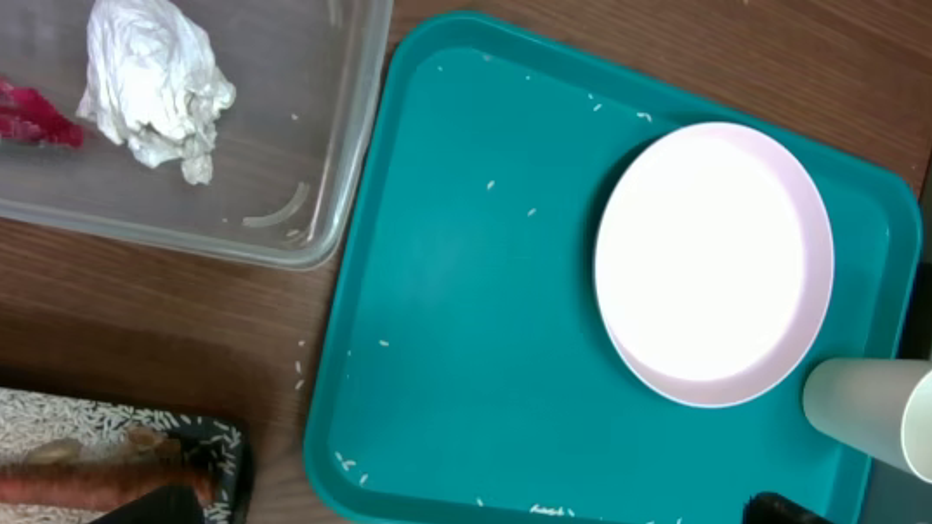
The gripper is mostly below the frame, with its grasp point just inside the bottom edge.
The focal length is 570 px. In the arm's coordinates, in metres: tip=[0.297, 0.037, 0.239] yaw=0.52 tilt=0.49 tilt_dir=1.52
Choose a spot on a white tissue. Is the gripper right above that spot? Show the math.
White tissue: at (157, 96)
Going straight down, the gripper lands at: (358, 350)
Gap right in the picture ~ -0.095 m
Gap up in the picture ~ 0.124 m
Picture right, in the arm's axes = (cos(yaw), sin(yaw)) = (cos(0.52), sin(0.52)) = (0.868, 0.497)
Picture up, in the arm's axes = (-sin(yaw), cos(yaw)) = (-0.497, 0.868)
Move = gap right * picture right + gap up * picture up = -0.095 * (0.868, 0.497) + 0.124 * (-0.497, 0.868) = (-0.144, 0.060) m
New position = tip + move = (0.297, 0.037) + (-0.144, 0.060) = (0.153, 0.097) m
Distance to move = sqrt((-0.144)**2 + 0.060**2) = 0.156 m
Lined up (within 0.02 m)? 0.156 >= 0.02, so no
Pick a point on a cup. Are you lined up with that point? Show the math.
Cup: at (906, 408)
Going straight down, the gripper lands at: (358, 350)
Gap right in the picture ~ 0.316 m
Gap up in the picture ~ -0.034 m
Picture right, in the arm's axes = (cos(yaw), sin(yaw)) = (cos(0.52), sin(0.52)) = (0.868, 0.497)
Picture up, in the arm's axes = (-sin(yaw), cos(yaw)) = (-0.497, 0.868)
Move = gap right * picture right + gap up * picture up = 0.316 * (0.868, 0.497) + (-0.034) * (-0.497, 0.868) = (0.291, 0.128) m
New position = tip + move = (0.297, 0.037) + (0.291, 0.128) = (0.588, 0.165) m
Distance to move = sqrt(0.291**2 + 0.128**2) = 0.318 m
Lined up (within 0.02 m)? 0.318 >= 0.02, so no
